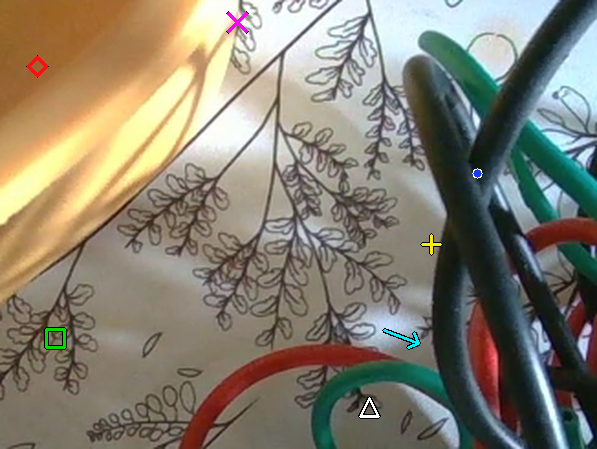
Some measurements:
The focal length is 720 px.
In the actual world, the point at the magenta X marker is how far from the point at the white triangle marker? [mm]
Approx. 71 mm
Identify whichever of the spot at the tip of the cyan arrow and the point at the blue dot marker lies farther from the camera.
The spot at the tip of the cyan arrow
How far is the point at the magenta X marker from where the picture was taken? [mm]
Approx. 129 mm
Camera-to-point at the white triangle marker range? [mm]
Approx. 118 mm
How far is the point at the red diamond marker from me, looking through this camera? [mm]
Approx. 124 mm
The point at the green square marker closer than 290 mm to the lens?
Yes
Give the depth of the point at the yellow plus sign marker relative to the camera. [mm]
Approx. 123 mm
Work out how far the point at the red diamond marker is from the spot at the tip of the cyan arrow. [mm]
Approx. 82 mm
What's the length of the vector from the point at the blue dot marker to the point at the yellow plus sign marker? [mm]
Approx. 63 mm
